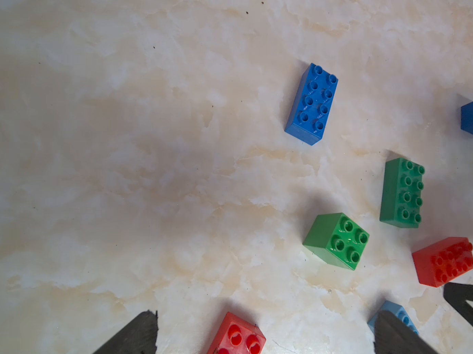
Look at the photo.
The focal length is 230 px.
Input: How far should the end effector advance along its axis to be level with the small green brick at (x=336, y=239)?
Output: 8.1 cm.
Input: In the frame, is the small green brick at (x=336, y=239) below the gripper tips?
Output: No.
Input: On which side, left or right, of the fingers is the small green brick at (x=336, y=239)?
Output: Right.
